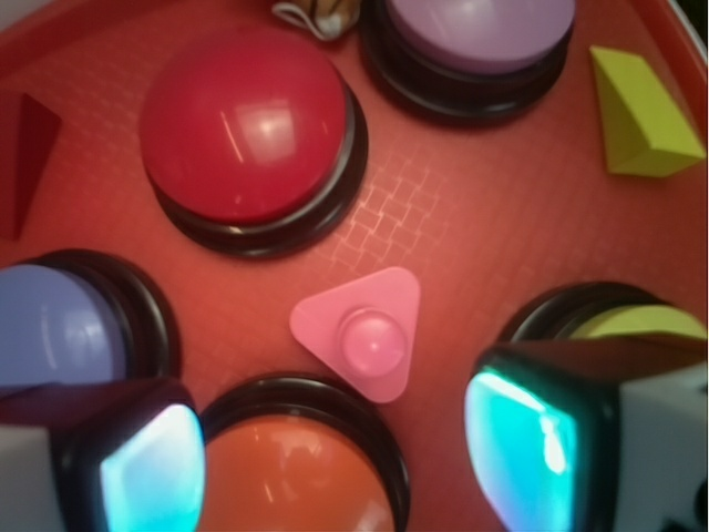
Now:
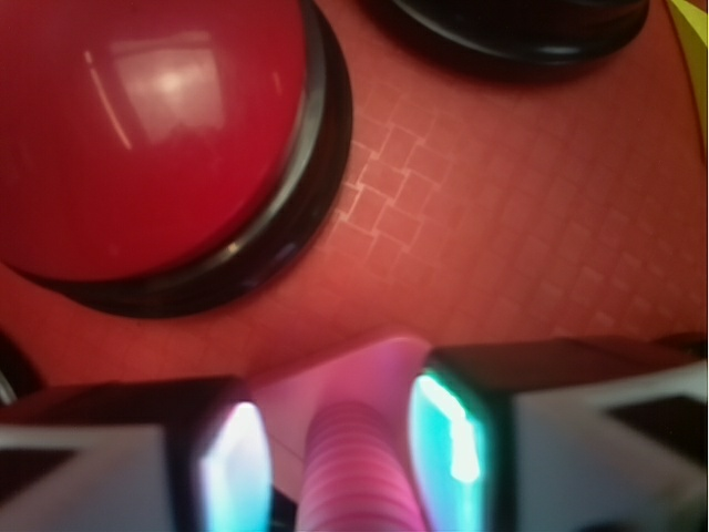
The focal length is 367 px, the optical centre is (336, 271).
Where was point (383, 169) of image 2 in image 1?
[386, 177]
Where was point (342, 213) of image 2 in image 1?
[361, 202]
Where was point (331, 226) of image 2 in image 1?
[355, 209]
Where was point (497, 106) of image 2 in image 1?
[455, 141]
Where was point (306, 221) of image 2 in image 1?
[340, 201]
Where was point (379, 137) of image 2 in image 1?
[383, 160]
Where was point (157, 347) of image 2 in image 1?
[247, 279]
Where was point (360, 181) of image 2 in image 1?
[372, 184]
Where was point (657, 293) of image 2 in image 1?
[567, 255]
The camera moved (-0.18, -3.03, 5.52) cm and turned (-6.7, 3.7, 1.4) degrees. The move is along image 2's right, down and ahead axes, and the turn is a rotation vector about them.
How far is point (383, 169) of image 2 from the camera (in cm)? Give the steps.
Same point in image 1: (386, 177)
Lens distortion: small
With the camera's turn undone = (386, 177) rotated by (6.7, -3.7, -1.4) degrees = (361, 129)
Parallax in y = 129 - 169 = -40 px
Pixels from centre = 129 - 271 = -142 px
Depth = (focal length × move down - pixels from centre × move ahead) / parallax = (367 × (-3.03) - (-142) × 5.52) / (-40) = (-1112.01 - (-783.84)) / (-40) = -328.17 / (-40) = 8.2 cm
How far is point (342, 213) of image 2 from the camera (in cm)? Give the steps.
Same point in image 1: (361, 202)
Lens distortion: small
With the camera's turn undone = (361, 202) rotated by (6.7, -3.7, -1.4) degrees = (335, 156)
Parallax in y = 156 - 213 = -57 px
Pixels from centre = 156 - 271 = -115 px
Depth = (focal length × move down - pixels from centre × move ahead) / parallax = (367 × (-3.03) - (-115) × 5.52) / (-57) = (-1112.01 - (-634.8)) / (-57) = -477.21 / (-57) = 8.4 cm
